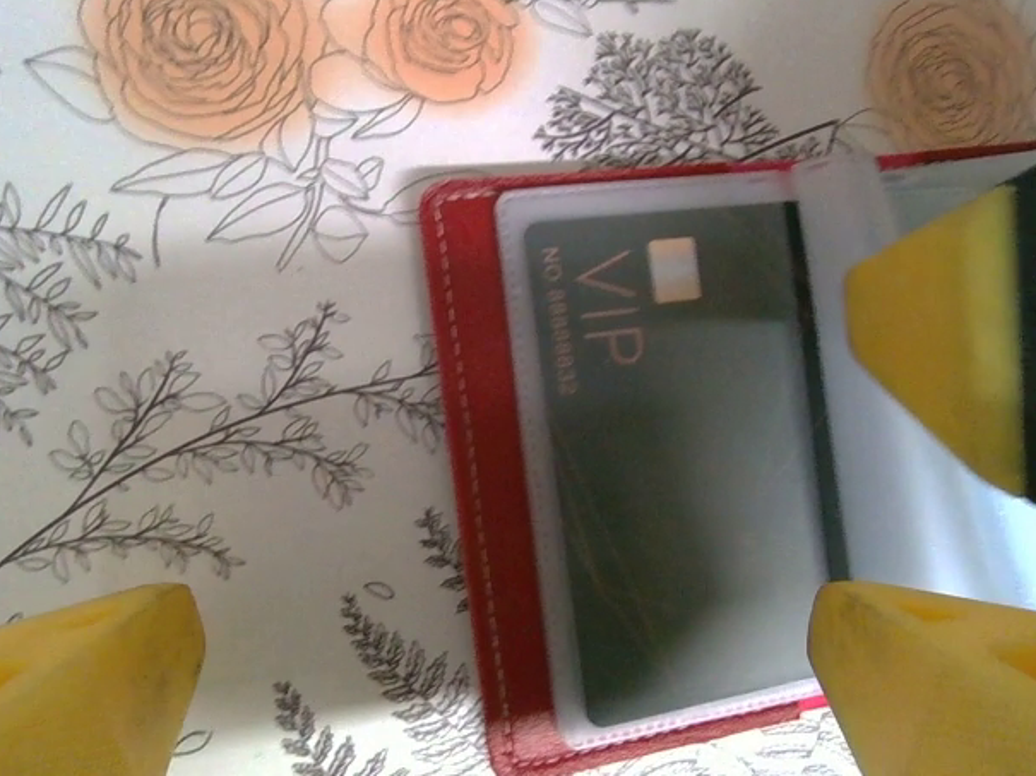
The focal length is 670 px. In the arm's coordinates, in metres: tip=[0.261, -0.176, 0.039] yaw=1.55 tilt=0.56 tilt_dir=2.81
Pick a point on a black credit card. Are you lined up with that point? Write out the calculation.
Black credit card: at (682, 468)
Where the gripper would land: (509, 580)
Gap right in the image ≈ 0.030 m
Gap up in the image ≈ 0.018 m
Image right, in the arm's axes = (cos(yaw), sin(yaw)) = (cos(1.55), sin(1.55)) = (0.021, 1.000)
Image up, in the arm's axes = (-sin(yaw), cos(yaw)) = (-1.000, 0.021)
Move = gap right × image right + gap up × image up = 0.030 × (0.021, 1.000) + 0.018 × (-1.000, 0.021) = (-0.017, 0.030) m
Goal = tip + move = (0.261, -0.176) + (-0.017, 0.030) = (0.244, -0.146) m
Distance to move = √((-0.017)² + 0.030²) = 0.034 m
Lined up (within 0.02 m)? 0.034 ≥ 0.02, so no
